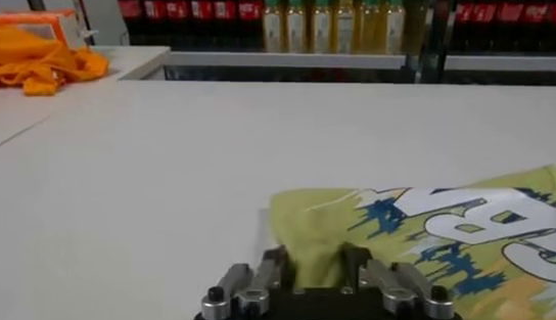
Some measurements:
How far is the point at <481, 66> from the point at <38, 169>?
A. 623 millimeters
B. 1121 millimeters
B
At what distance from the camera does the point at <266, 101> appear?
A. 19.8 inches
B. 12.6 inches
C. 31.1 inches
A
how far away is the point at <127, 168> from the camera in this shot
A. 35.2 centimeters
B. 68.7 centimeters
A
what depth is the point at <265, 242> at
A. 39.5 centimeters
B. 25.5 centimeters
B
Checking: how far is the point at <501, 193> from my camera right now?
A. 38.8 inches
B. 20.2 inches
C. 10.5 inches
C
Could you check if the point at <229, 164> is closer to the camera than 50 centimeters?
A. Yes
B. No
A
